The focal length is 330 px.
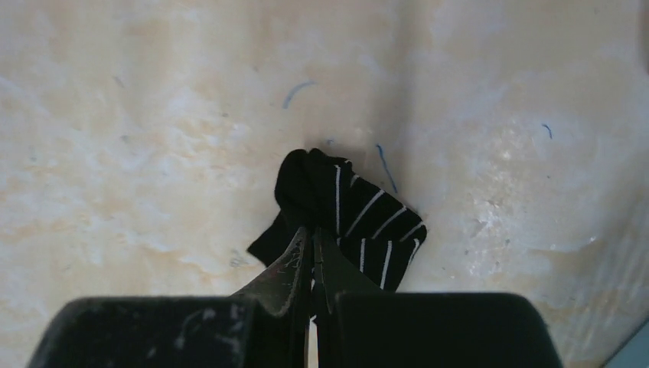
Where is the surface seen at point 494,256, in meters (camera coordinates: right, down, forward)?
(0.078, 0.032, 0.151)

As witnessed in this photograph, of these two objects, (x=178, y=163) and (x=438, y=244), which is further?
(x=178, y=163)

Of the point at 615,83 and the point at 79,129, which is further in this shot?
the point at 79,129

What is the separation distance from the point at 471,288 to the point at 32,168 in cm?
27.8

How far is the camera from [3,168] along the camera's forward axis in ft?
0.74

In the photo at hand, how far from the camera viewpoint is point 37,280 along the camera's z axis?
0.812ft

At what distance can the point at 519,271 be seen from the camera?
0.490 feet

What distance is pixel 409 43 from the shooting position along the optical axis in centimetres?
13.7

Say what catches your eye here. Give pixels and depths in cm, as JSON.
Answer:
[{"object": "beige speckled bench", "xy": [115, 153], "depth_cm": 19.5}]

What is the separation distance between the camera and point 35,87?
19.8cm

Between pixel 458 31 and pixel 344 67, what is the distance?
0.158ft

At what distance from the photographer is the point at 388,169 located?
6.04 inches

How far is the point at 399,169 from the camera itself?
0.499 ft

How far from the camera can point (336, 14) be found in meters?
0.14

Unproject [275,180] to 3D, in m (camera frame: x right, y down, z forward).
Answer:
(-0.025, -0.003, 0.171)

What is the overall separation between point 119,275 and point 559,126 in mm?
263

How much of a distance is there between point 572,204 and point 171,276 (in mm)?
218

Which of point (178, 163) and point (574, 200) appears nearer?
point (574, 200)
